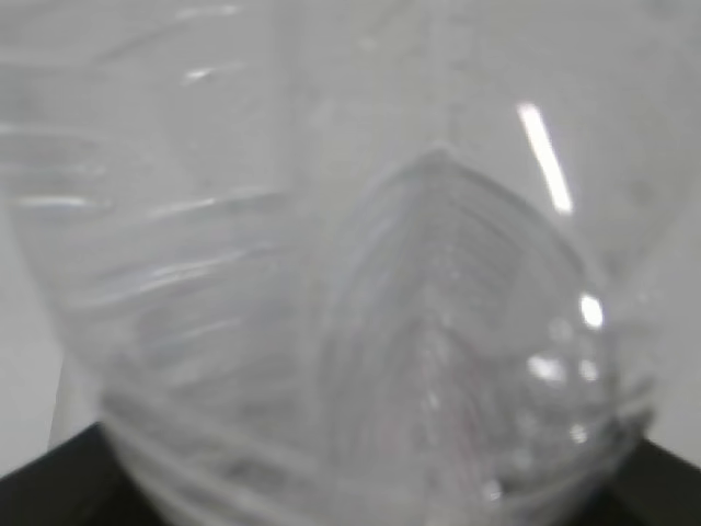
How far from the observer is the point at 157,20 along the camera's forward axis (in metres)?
0.432

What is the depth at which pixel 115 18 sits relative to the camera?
0.430 m

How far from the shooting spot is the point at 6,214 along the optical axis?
388 mm

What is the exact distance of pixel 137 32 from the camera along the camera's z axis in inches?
16.89

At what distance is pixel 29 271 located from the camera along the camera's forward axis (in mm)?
409

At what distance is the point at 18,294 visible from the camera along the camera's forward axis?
410mm

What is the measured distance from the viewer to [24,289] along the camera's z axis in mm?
416

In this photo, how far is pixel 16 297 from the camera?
1.347ft

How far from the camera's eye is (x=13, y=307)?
40.8 cm
